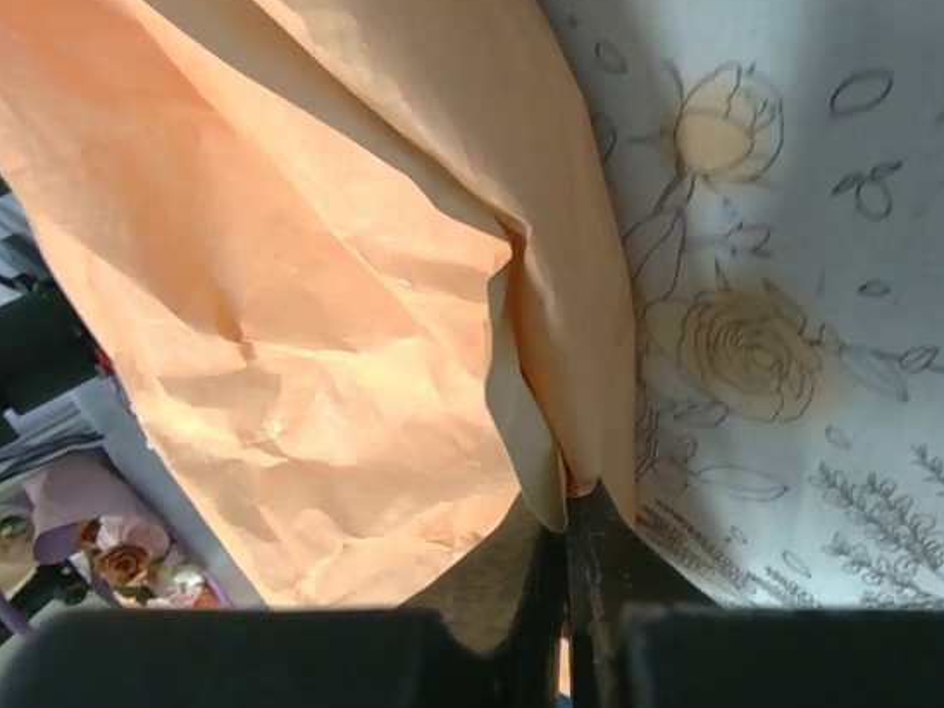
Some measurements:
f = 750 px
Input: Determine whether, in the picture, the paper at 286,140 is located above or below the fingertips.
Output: above
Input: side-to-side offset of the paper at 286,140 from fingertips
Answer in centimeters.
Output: 4.6 cm to the left
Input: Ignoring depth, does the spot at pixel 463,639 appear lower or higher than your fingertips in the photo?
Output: lower
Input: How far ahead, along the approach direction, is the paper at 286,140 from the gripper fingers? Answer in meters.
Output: 0.028 m
